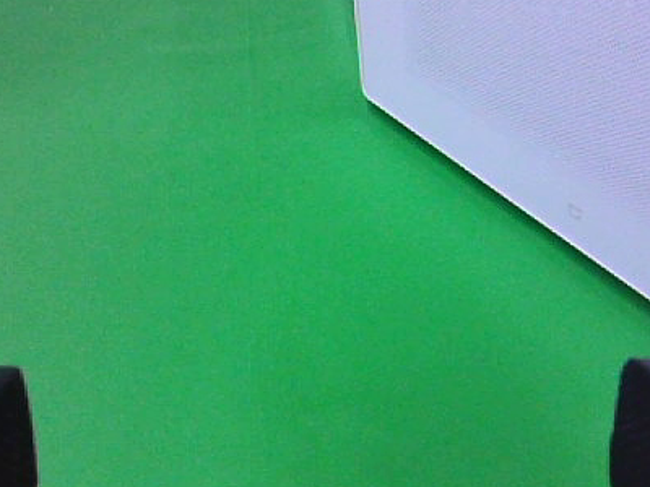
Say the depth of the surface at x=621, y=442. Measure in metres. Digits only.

0.120

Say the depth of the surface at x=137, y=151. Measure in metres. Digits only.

0.546

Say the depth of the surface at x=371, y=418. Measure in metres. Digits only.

0.397

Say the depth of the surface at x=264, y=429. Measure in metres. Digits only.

0.399

